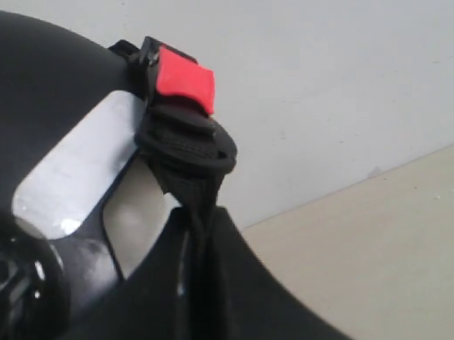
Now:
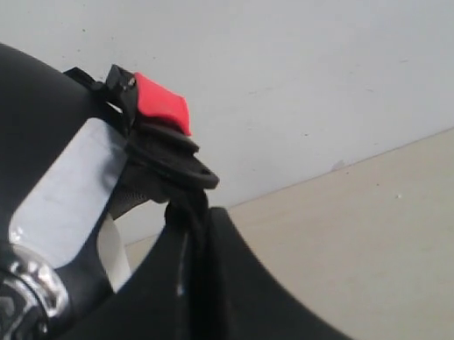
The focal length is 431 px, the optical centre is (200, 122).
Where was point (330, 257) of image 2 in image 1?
[370, 258]
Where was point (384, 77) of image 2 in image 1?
[415, 81]
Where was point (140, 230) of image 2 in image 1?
hidden
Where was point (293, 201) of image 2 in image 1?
[330, 209]
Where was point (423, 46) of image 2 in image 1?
[453, 49]
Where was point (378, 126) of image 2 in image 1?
[413, 131]
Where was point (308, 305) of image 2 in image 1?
[350, 305]
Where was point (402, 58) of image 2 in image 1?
[433, 61]
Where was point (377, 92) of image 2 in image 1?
[409, 96]
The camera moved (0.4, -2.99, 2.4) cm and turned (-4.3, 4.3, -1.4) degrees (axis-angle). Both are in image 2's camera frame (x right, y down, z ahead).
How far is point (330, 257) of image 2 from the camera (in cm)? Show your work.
In image 1: (370, 258)
Lens distortion: small
With the camera's turn undone = (370, 258) rotated by (4.3, -4.3, 1.4) degrees = (328, 224)
Shift in y = 224 - 257 = -33 px
Pixels from centre = 224 - 122 = 102 px
Depth = (focal length · move down - pixels from centre · move ahead) / shift = (431 · (-2.99) - 102 · 2.4) / (-33) = (-1288.69 - 244.8) / (-33) = -1533.49 / (-33) = 46.5 cm
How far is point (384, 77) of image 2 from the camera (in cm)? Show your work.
In image 1: (415, 81)
Lens distortion: small
With the camera's turn undone = (415, 81) rotated by (4.3, -4.3, 1.4) degrees = (379, 55)
Shift in y = 55 - 77 = -22 px
Pixels from centre = 55 - 122 = -67 px
Depth = (focal length · move down - pixels from centre · move ahead) / shift = (431 · (-2.99) - (-67) · 2.4) / (-22) = (-1288.69 - (-160.8)) / (-22) = -1127.89 / (-22) = 51.3 cm
